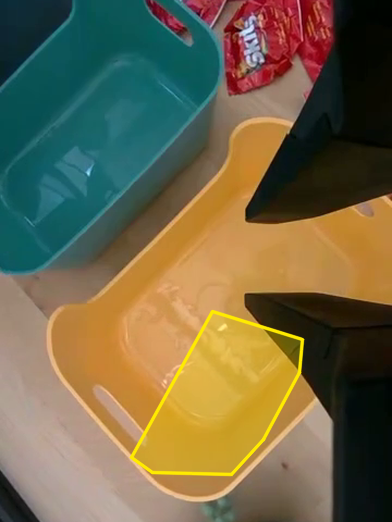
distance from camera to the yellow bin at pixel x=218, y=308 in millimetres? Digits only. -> 271
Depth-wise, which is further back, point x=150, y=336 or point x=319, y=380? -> point x=150, y=336
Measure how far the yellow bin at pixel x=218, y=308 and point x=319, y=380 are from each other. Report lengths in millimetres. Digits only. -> 211
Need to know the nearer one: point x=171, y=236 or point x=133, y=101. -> point x=171, y=236
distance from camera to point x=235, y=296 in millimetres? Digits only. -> 271
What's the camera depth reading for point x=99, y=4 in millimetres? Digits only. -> 257
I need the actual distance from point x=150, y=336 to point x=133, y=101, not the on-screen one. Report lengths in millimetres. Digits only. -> 197
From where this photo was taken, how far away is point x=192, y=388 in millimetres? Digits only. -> 263
